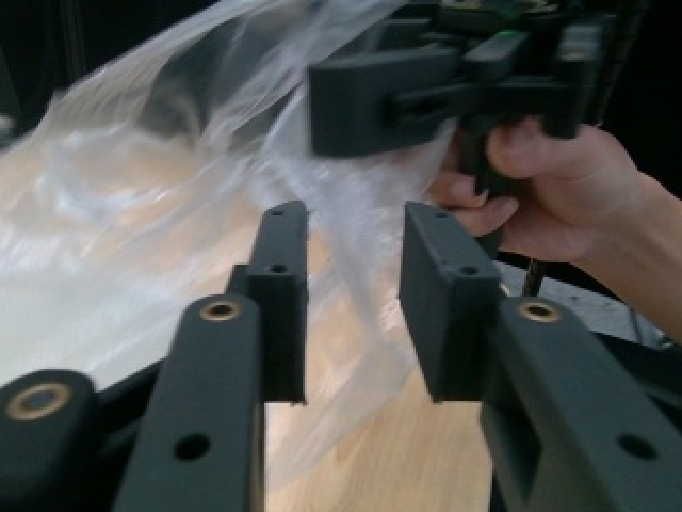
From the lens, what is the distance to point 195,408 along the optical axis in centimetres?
5.5

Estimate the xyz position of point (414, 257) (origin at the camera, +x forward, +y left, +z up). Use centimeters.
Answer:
(10.2, -1.6, 0.0)

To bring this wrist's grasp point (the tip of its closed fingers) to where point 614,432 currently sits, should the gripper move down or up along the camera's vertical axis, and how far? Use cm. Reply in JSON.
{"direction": "down", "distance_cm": 2.5}

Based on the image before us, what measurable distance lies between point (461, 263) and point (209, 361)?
4.9 centimetres

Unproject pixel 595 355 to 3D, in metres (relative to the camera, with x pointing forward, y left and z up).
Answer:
(0.067, -0.037, -0.014)

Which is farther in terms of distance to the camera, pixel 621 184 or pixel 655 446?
pixel 621 184

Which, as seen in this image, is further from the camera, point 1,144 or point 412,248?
point 1,144

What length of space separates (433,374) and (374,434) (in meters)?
0.264

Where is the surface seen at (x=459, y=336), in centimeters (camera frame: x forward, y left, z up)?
(8.4, -2.1, -1.4)

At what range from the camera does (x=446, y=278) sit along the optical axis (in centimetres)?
8.3

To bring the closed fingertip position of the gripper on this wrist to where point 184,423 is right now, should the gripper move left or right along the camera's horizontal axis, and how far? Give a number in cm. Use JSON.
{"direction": "left", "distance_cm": 2.0}

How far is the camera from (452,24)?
0.180 meters

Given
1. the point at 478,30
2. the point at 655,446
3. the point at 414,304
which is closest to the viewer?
the point at 655,446

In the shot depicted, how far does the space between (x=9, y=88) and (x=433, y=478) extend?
1858mm

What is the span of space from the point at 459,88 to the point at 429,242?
75 mm

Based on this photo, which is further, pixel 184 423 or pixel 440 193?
pixel 440 193

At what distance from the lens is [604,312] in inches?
62.09

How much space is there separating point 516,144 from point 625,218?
0.310 ft

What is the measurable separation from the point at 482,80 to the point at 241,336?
11.8cm

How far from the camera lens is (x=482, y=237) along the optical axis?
217 millimetres

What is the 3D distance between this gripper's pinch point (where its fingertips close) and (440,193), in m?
0.107

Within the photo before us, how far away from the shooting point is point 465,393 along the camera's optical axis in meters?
0.088

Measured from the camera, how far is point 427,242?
0.313 feet

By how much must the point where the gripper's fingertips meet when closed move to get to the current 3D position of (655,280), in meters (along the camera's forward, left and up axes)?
(0.139, -0.164, -0.018)

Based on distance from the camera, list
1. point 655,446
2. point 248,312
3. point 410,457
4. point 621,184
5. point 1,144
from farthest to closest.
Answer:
point 1,144 > point 410,457 > point 621,184 > point 248,312 > point 655,446

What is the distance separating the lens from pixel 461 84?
14.8 cm

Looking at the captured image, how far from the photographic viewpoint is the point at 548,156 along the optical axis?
0.169 metres
